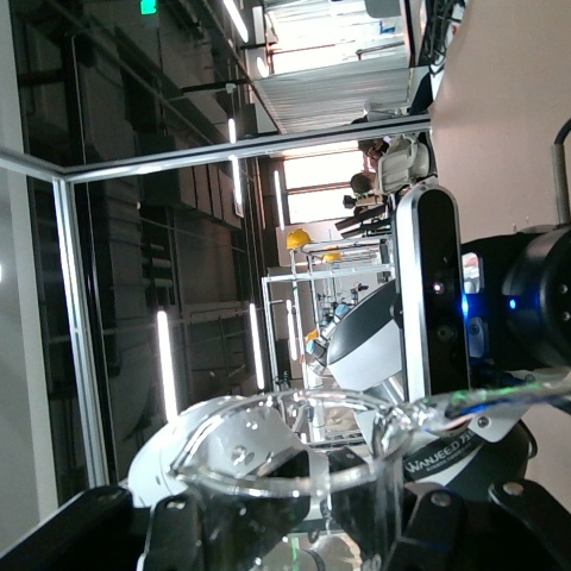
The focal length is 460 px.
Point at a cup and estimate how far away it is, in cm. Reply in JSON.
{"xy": [300, 493], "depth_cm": 10.4}
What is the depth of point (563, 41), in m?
0.476
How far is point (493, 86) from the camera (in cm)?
73.3
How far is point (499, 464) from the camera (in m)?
0.266
